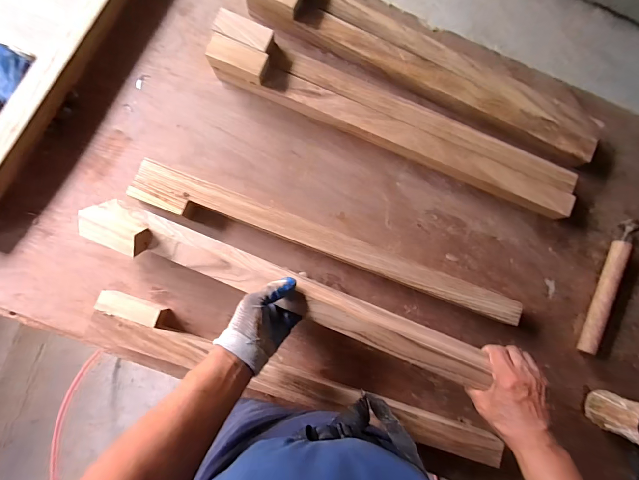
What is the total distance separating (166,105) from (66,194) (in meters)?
0.251

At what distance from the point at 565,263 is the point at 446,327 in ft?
0.915

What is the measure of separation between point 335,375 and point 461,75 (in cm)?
62.4

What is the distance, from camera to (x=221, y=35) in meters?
0.579

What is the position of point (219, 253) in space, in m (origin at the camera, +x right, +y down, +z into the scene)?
(-0.161, 0.021, 0.531)

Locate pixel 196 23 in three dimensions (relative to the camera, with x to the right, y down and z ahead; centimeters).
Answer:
(-25.0, -43.9, 66.8)

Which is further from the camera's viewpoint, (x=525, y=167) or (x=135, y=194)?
(x=525, y=167)

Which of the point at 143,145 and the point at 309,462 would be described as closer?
the point at 309,462

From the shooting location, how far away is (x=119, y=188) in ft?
2.031

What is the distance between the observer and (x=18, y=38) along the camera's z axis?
2.034 ft

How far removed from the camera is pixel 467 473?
2.011ft

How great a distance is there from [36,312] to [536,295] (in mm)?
954

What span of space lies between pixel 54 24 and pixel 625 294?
125.2 cm

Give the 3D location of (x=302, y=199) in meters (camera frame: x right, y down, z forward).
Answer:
(-0.034, -0.079, 0.642)

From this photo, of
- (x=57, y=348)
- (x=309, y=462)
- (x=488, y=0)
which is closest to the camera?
(x=309, y=462)

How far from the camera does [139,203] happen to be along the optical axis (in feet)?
1.994

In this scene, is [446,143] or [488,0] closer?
[446,143]

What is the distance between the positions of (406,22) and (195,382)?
0.756 meters

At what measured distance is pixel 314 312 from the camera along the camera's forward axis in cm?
51.3

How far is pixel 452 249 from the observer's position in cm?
66.5

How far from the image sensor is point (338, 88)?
0.621 m

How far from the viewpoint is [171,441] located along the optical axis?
1.131 feet

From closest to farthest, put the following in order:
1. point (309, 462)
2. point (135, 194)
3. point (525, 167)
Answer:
point (309, 462) < point (135, 194) < point (525, 167)
